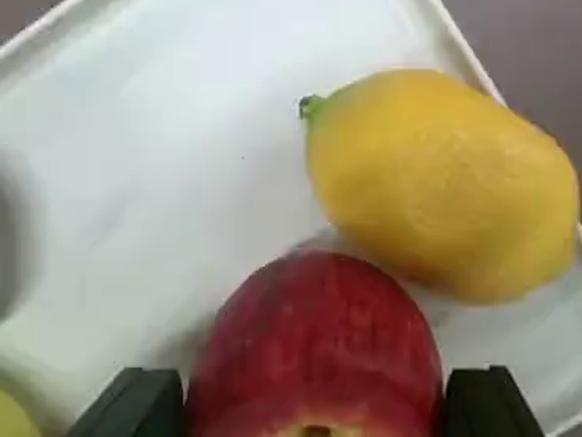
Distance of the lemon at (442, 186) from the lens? about 155 mm
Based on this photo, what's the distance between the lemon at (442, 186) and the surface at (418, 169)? about 8 mm
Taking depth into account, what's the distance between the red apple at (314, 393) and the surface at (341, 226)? about 65 mm
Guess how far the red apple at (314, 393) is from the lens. about 126 mm
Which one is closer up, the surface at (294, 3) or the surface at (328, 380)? the surface at (328, 380)
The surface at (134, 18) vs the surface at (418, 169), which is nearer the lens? the surface at (418, 169)
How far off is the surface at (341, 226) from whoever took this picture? about 181 mm
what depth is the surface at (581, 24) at about 201 mm
